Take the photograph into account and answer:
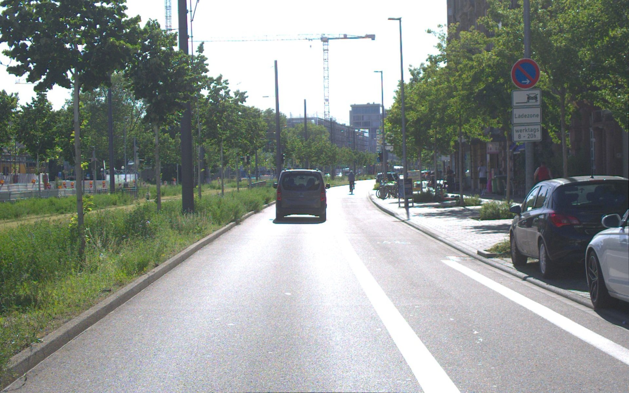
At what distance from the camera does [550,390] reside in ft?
26.5

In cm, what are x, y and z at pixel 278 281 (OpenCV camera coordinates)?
(-50, 128, 1637)

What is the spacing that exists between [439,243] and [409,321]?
1409 centimetres

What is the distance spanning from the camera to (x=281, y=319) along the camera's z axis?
1194 centimetres

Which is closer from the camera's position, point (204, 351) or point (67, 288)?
point (204, 351)

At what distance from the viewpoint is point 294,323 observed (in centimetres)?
1169

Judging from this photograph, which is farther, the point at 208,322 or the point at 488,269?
the point at 488,269

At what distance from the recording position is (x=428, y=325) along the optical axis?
1165 cm

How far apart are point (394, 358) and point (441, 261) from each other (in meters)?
11.3

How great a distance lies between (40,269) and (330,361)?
6.14m

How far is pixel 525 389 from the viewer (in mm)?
7999

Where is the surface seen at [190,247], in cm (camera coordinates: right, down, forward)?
(-236, 107, 2181)

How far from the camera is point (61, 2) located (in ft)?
57.6

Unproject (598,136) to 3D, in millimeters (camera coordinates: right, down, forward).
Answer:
(11529, -2237, 45315)

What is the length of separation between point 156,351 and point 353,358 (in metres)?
1.70

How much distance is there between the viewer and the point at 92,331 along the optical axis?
10926mm

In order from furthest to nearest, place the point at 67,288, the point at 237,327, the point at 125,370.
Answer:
the point at 67,288 → the point at 237,327 → the point at 125,370

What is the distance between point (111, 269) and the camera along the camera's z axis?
1630cm

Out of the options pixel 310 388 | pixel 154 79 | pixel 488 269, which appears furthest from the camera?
pixel 154 79

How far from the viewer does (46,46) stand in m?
17.2

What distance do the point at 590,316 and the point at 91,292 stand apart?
589 cm

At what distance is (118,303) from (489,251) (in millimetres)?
11385

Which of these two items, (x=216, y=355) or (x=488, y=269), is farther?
(x=488, y=269)
